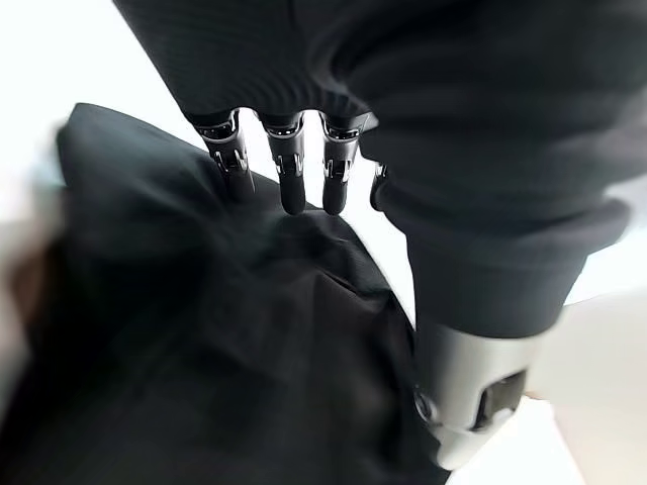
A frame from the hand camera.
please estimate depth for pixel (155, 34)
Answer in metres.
0.07 metres
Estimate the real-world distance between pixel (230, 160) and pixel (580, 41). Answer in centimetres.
13 centimetres
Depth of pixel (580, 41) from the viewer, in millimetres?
40 millimetres
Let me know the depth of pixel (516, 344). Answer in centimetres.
7 centimetres
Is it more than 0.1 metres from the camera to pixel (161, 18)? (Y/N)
N
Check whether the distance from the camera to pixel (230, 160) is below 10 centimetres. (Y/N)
N
